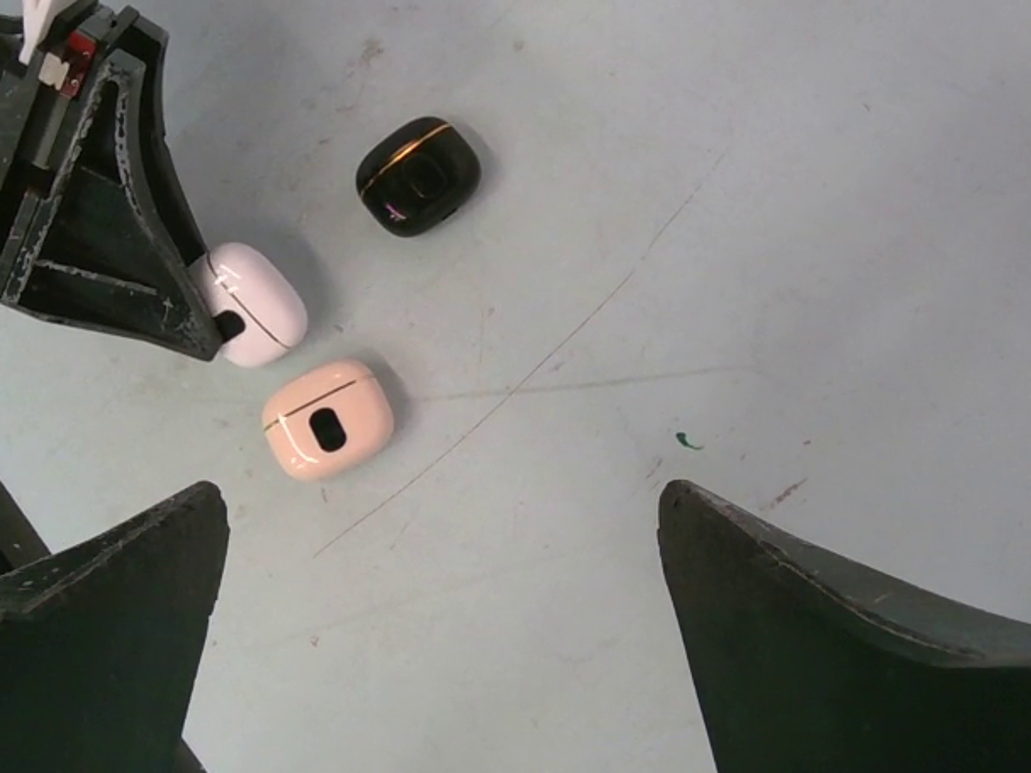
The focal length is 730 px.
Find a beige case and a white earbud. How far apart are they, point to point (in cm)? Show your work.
Beige case: at (338, 389), depth ~ 30.8 cm
White earbud: at (258, 309), depth ~ 30.6 cm
Offset in the image plane ~ 4.7 cm
Depth offset = 30.8 - 30.6 = 0.2 cm
Total distance = sqrt(offset in the image plane**2 + depth offset**2) = sqrt(4.7**2 + 0.2**2) = 4.7 cm
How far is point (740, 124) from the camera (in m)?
0.34
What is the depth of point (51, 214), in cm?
24.7
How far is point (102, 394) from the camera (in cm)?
34.0
